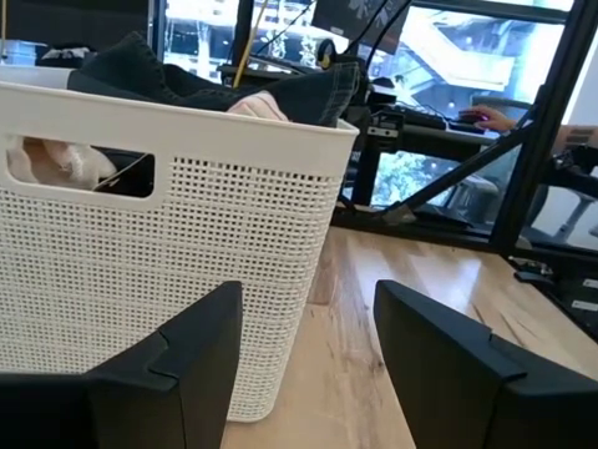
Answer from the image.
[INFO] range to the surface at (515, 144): 37.4 in.
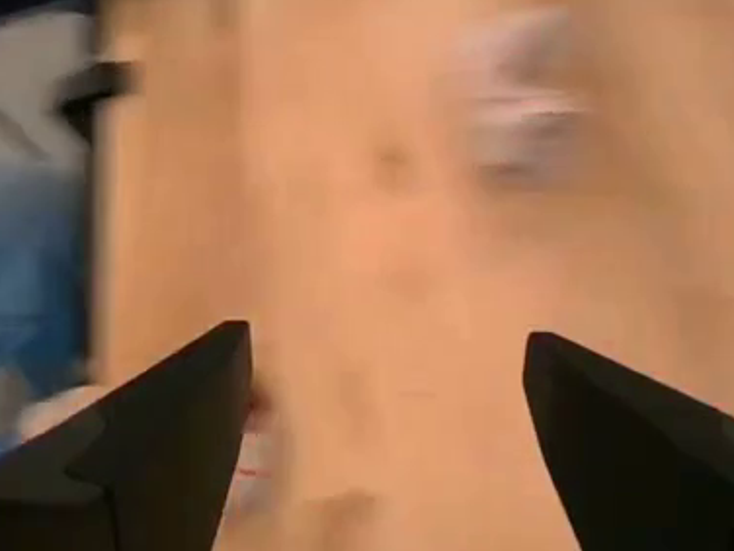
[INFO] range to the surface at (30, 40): 18.1 in.
